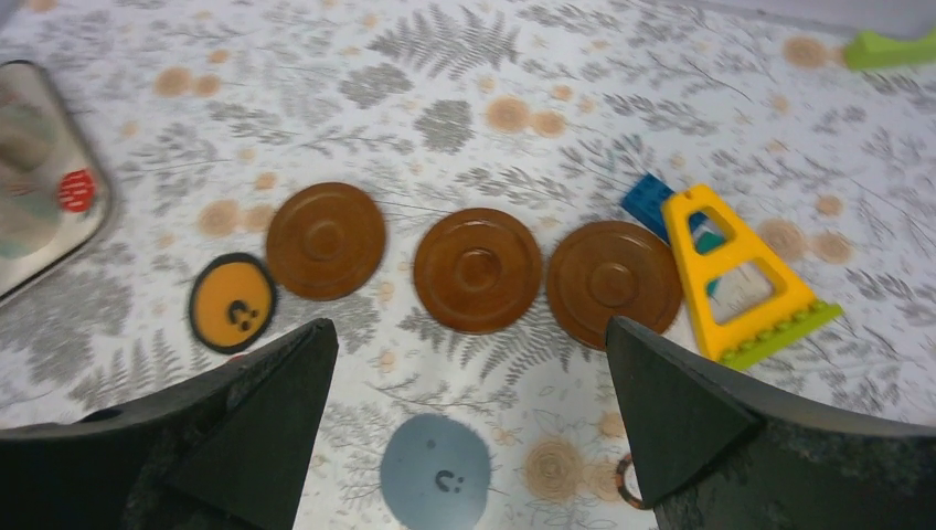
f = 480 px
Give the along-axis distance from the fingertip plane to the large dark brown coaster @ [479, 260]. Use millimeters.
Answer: Something like 184 millimeters.
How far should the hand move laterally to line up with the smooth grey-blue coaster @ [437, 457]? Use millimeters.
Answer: My estimate is 26 millimeters left.
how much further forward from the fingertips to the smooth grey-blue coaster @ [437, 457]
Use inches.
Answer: 1.6 inches.
